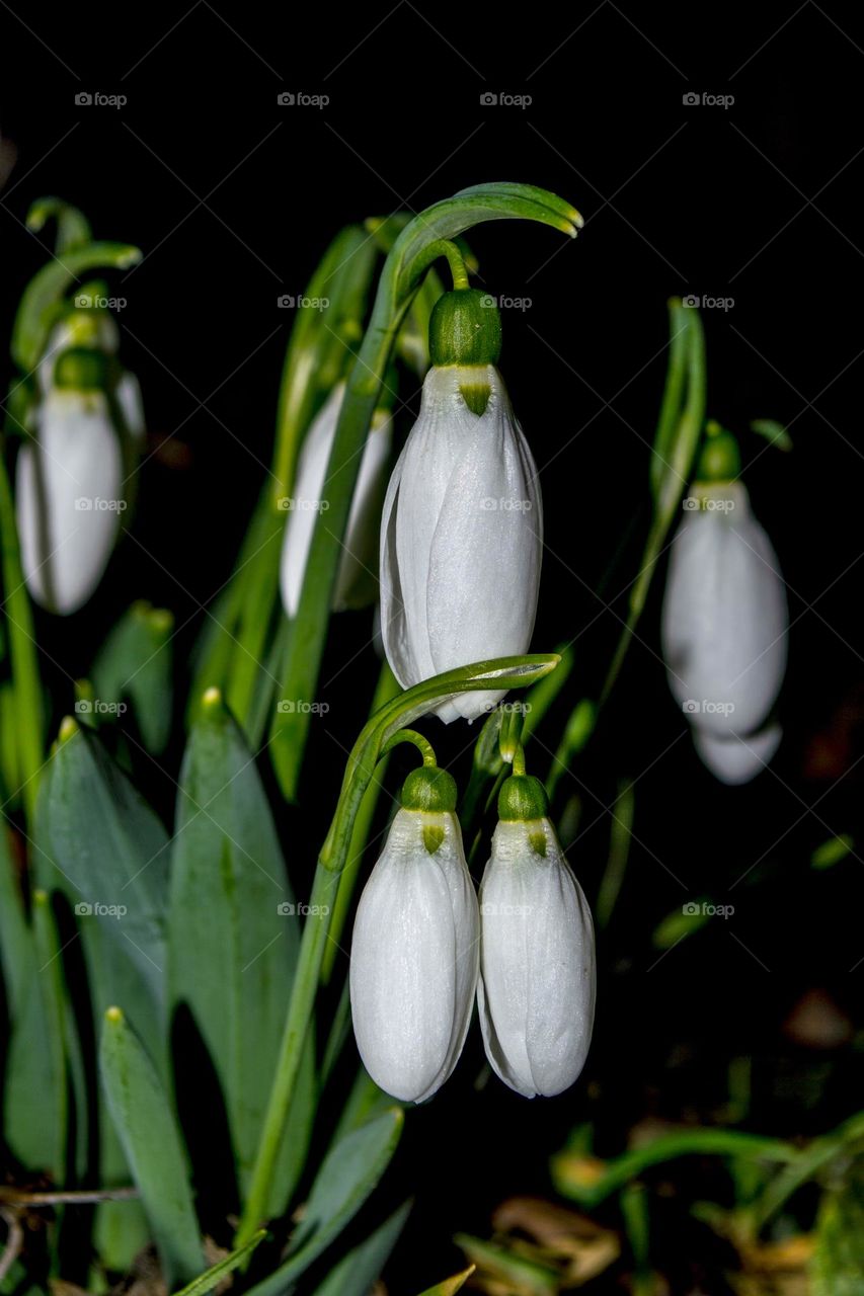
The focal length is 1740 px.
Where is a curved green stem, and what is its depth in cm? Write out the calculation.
Position in the image: (359, 422)
Edge pixels: (286, 796), (467, 189)
Span in the image = sqrt((467 - 286)^2 + (796 - 189)^2) = 633 px
True span: about 4.4 cm
Depth = focal length * true span / span in the image = 1740 * 4.4 / 633 = 12.1 cm
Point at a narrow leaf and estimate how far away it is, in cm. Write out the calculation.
Position in the image: (151, 1147)
Edge pixels: (109, 1009), (189, 1280)
Span in the image = sqrt((189 - 109)^2 + (1280 - 1009)^2) = 283 px
True span: about 2.0 cm
Depth = focal length * true span / span in the image = 1740 * 2.0 / 283 = 12.3 cm
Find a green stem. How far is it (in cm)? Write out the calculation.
Position in the image: (291, 1047)
Edge pixels: (244, 1244), (329, 871)
Span in the image = sqrt((329 - 244)^2 + (1244 - 871)^2) = 383 px
True span: about 2.6 cm
Depth = focal length * true span / span in the image = 1740 * 2.6 / 383 = 11.8 cm
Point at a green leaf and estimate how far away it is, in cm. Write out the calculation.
Position in the image: (235, 939)
Edge pixels: (208, 694), (270, 1215)
Span in the image = sqrt((270 - 208)^2 + (1215 - 694)^2) = 525 px
True span: about 4.0 cm
Depth = focal length * true span / span in the image = 1740 * 4.0 / 525 = 13.3 cm
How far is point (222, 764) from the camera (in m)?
0.127
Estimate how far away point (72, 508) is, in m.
0.143
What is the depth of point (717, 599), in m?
0.142
